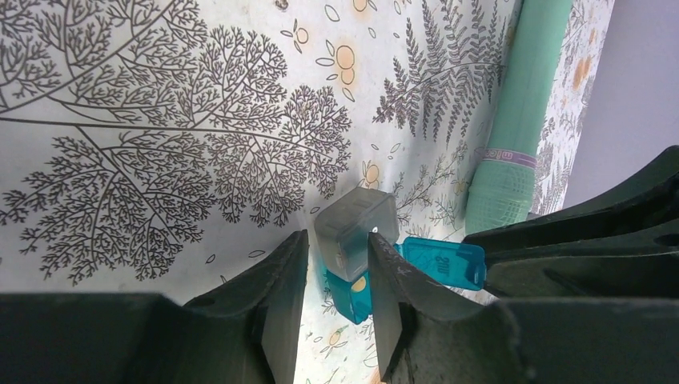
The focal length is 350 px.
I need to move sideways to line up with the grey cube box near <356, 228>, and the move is 0.9cm right.
